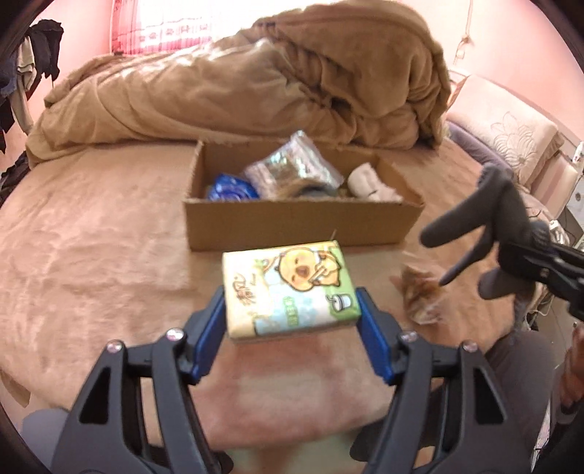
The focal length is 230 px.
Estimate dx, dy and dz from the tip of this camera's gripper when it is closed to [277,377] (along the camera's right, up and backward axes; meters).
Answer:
(-0.010, -0.080, -0.024)

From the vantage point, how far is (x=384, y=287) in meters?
0.22

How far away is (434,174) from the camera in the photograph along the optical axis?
47.7cm

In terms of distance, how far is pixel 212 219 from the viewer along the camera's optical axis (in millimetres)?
179

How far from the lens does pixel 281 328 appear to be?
0.302 feet

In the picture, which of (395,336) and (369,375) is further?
(369,375)

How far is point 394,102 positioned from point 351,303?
463 millimetres

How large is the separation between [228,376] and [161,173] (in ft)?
1.00

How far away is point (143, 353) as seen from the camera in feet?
0.21

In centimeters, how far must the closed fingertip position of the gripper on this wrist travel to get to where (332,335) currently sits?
8.5

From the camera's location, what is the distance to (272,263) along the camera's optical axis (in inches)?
4.30

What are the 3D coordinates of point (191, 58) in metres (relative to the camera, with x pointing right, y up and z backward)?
(-0.219, 0.394, -0.343)

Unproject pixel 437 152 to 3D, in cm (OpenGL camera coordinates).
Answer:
(53.5, 30.4, -64.6)

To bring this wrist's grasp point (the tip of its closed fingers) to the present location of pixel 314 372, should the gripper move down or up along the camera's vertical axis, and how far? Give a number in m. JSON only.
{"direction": "down", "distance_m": 0.079}

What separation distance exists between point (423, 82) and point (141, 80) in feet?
1.99

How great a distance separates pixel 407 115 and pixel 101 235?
0.69 m

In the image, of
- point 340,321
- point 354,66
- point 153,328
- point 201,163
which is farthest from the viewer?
point 354,66

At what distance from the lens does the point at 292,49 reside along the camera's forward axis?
0.36 m

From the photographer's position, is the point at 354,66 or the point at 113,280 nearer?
the point at 113,280

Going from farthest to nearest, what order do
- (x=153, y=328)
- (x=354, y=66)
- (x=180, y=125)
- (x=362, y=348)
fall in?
(x=180, y=125), (x=354, y=66), (x=362, y=348), (x=153, y=328)

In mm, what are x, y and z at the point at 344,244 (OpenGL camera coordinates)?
(60, -9, -243)

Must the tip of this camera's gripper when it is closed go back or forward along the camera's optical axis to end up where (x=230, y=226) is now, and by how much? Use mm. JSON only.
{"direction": "forward", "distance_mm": 59}

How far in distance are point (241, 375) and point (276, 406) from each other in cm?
3.9

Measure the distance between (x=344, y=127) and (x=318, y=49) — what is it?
7.22 inches

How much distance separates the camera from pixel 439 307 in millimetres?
188

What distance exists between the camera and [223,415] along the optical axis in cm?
12.7

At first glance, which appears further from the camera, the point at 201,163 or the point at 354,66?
the point at 354,66
